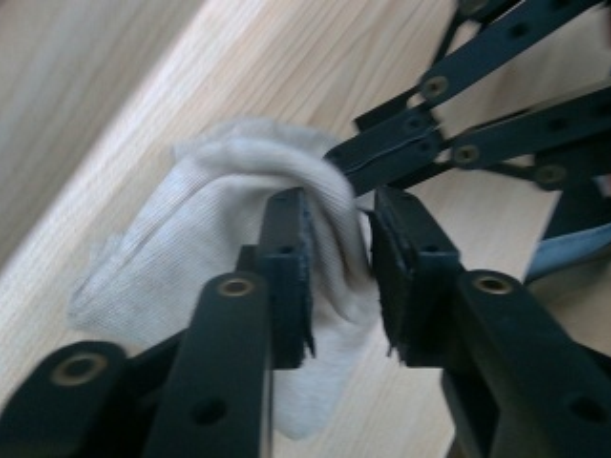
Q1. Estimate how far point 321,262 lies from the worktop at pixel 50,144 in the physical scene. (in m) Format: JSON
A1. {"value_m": 0.092}

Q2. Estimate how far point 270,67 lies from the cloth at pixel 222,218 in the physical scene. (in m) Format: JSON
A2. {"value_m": 0.072}

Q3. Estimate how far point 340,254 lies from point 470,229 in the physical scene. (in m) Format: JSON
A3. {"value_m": 0.091}

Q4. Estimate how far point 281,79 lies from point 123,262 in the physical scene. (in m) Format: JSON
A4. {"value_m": 0.088}

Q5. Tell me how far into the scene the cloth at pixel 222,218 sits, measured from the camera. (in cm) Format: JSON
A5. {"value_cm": 11.0}

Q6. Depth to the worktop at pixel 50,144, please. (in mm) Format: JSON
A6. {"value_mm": 129}

